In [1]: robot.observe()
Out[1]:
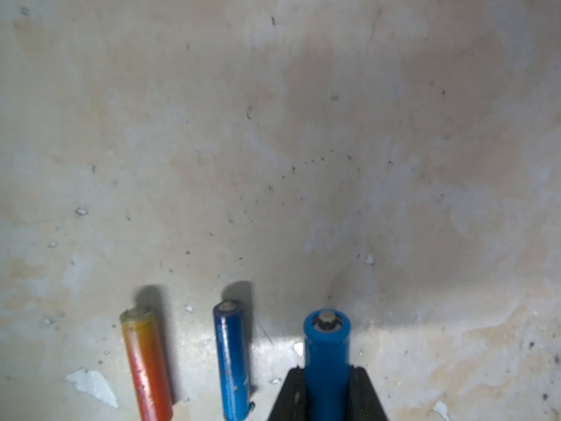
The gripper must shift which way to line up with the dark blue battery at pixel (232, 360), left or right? left
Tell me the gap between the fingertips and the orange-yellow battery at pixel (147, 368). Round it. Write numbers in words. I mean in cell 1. six centimetres
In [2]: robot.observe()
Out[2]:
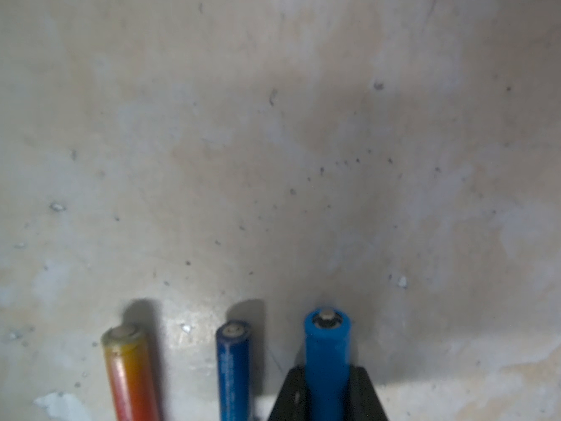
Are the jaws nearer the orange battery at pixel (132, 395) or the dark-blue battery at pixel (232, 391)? the dark-blue battery
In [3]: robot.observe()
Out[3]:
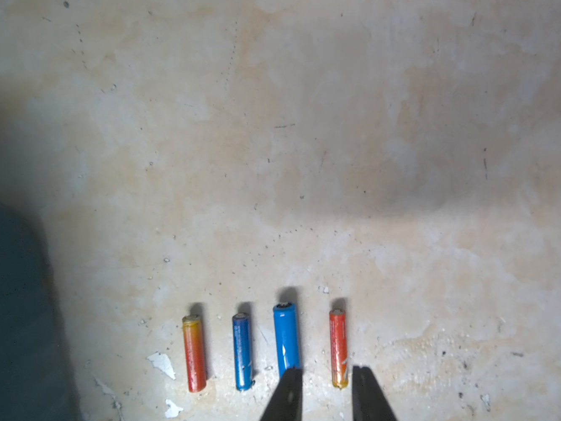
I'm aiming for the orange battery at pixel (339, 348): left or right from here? right
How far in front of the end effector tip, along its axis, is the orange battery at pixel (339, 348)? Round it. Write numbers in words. six centimetres
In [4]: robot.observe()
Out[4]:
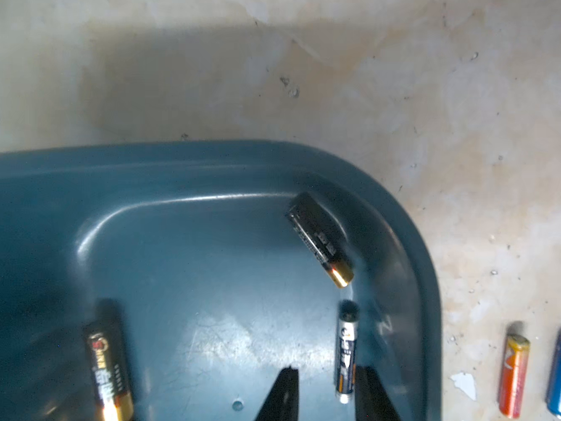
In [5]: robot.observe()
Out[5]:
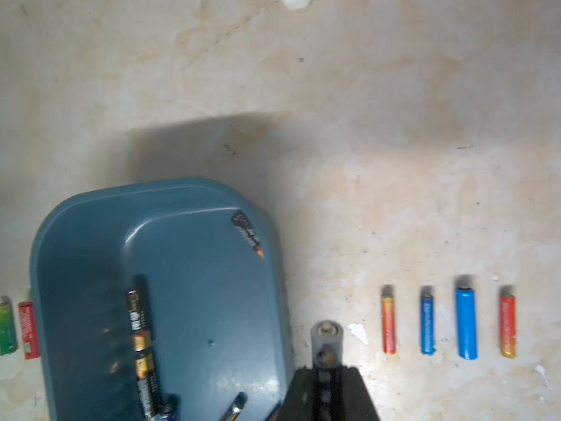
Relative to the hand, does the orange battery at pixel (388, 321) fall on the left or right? right
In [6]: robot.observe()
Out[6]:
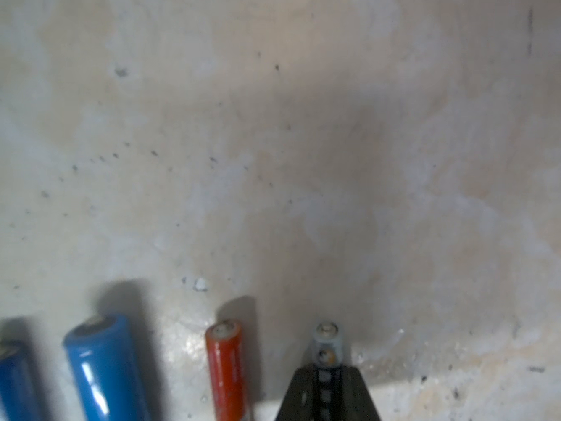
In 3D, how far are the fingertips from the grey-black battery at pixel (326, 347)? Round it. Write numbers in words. two centimetres
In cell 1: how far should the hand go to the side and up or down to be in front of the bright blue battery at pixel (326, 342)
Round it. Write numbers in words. right zero centimetres, up three centimetres
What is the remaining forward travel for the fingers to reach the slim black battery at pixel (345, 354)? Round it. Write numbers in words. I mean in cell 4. four centimetres
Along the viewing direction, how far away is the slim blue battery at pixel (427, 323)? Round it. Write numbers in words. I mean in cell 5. twenty-two centimetres
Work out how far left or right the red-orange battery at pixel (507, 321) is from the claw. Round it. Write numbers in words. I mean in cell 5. right fourteen centimetres
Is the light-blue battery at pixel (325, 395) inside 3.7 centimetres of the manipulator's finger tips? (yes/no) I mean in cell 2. yes
